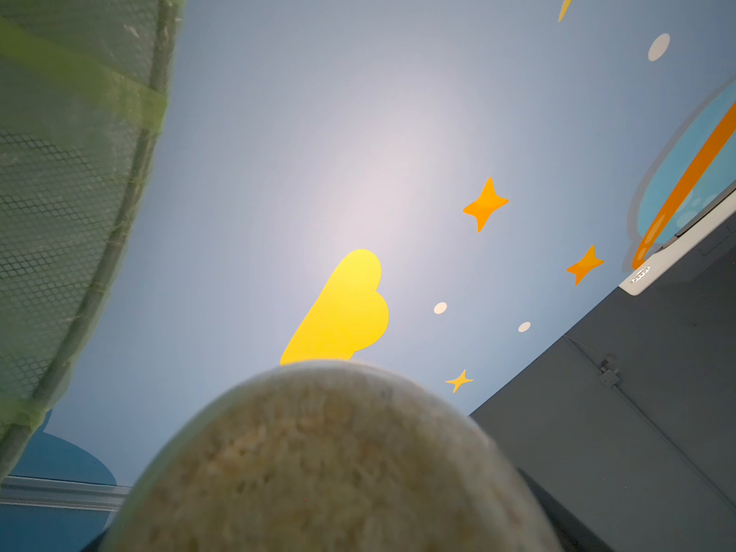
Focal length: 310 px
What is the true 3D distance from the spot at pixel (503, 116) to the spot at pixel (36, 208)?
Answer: 16 inches
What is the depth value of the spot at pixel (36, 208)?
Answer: 6 inches
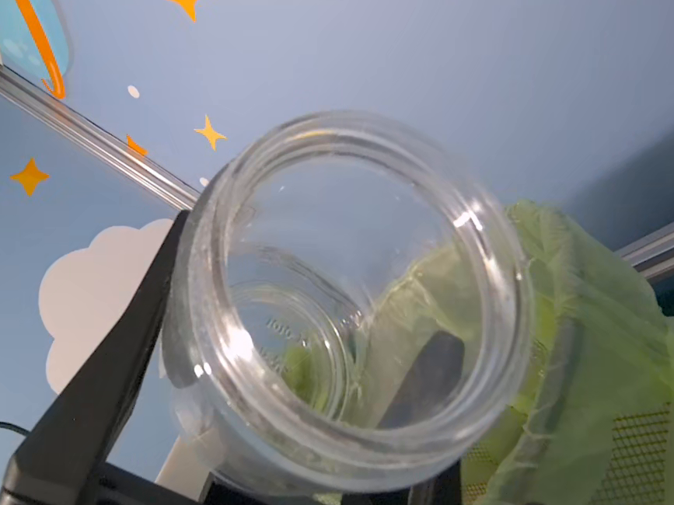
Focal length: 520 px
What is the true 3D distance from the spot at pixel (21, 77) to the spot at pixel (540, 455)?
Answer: 36 inches
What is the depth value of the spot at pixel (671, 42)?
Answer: 18 inches
